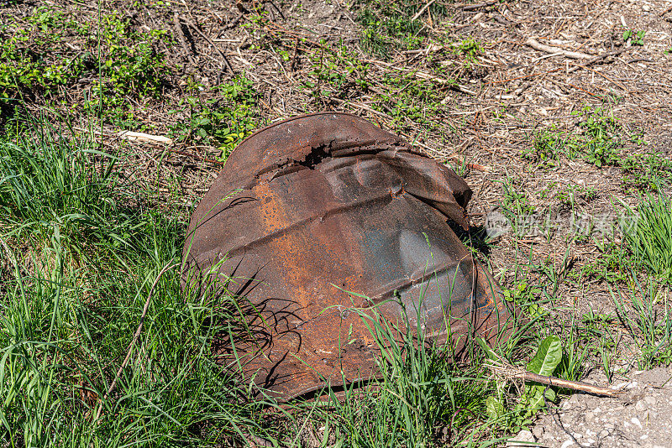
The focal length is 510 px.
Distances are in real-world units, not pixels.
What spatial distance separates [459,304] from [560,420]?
0.63 m

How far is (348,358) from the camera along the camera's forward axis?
79.6 inches

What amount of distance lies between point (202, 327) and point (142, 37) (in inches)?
108

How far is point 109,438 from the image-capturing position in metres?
1.89

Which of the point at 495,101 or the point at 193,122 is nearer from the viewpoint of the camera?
the point at 193,122

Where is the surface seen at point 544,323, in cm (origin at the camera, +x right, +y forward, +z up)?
(103, 253, -49)

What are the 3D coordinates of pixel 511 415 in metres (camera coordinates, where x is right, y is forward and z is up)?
(0.71, 2.10, -0.78)

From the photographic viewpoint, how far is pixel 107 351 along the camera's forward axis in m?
2.17

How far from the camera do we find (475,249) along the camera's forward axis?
307 cm

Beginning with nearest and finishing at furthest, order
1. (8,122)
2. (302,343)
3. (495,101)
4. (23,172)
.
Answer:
(302,343) → (23,172) → (8,122) → (495,101)

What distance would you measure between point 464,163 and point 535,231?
71 cm

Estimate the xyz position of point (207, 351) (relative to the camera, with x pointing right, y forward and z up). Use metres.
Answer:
(-0.54, 2.18, -0.54)

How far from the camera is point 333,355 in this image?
6.65ft

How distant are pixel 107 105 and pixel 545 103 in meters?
3.36

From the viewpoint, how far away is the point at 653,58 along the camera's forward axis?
443 centimetres

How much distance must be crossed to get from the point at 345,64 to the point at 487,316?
2.85m

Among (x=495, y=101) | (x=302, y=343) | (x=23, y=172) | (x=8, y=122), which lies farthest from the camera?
(x=495, y=101)

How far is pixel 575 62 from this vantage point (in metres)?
4.46

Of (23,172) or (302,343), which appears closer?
(302,343)

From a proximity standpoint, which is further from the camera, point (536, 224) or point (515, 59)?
point (515, 59)

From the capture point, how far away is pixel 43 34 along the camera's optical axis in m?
3.81

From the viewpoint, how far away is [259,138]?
7.88 ft

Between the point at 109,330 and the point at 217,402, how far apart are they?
57cm
